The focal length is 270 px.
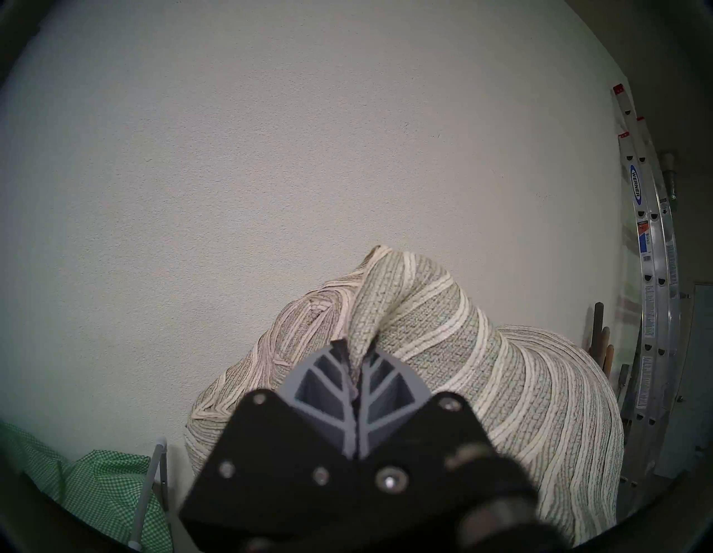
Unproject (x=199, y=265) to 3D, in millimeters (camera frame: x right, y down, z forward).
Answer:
(-273, -11, 465)

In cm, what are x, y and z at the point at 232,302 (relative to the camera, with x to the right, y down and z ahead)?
(-22.0, 5.6, 48.6)

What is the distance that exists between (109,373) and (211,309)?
220 mm

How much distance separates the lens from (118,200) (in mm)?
410

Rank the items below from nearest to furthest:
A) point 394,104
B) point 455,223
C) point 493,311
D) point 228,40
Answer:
point 228,40, point 394,104, point 455,223, point 493,311

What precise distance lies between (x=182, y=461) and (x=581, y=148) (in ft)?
5.152

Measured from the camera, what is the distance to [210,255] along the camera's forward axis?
47.1cm

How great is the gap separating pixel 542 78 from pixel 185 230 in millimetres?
1242

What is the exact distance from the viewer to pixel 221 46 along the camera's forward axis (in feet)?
1.510

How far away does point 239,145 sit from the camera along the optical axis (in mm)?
485

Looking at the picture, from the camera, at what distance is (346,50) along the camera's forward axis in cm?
55.8

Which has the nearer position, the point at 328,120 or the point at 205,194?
the point at 205,194

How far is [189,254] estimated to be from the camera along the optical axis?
1.504ft

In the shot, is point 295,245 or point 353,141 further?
point 353,141

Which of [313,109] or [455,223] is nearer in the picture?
[313,109]

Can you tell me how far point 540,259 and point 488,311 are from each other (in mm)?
278

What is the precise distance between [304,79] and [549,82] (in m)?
0.961

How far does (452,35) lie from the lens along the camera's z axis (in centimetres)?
67.1

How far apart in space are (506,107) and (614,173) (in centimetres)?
82.4

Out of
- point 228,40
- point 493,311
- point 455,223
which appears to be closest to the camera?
point 228,40

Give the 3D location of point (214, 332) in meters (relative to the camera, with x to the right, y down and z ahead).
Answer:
(-0.251, 0.111, 0.474)

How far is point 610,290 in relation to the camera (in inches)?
39.72

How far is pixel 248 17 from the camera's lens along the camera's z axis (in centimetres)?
47.5
